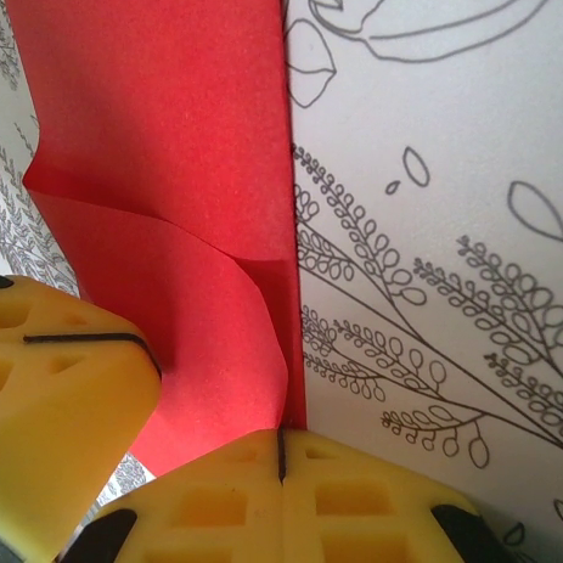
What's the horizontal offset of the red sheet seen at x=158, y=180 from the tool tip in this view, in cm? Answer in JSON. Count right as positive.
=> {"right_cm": -2.3}
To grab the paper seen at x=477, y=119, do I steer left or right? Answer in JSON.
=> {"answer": "right"}
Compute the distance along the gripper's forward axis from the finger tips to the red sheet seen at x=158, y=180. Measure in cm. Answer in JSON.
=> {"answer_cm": 1.8}
